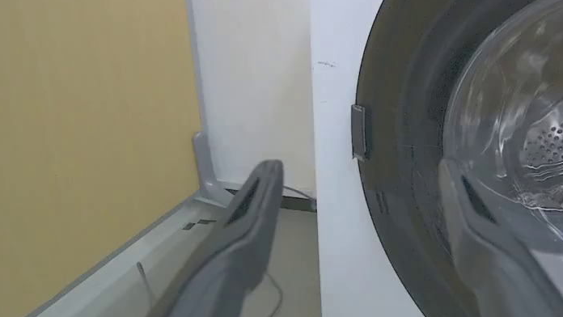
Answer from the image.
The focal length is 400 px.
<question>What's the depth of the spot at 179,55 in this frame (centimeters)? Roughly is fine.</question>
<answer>107 cm or so.</answer>
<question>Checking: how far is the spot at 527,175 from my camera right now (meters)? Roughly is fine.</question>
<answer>Approximately 0.43 m.</answer>
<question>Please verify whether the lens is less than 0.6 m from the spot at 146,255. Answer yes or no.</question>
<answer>No</answer>
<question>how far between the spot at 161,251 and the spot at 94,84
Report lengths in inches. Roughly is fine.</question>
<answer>The distance is about 18 in.</answer>
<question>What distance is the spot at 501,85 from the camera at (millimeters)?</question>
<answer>It's 395 mm away.</answer>
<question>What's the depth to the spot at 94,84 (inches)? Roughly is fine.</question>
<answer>Approximately 34 in.</answer>
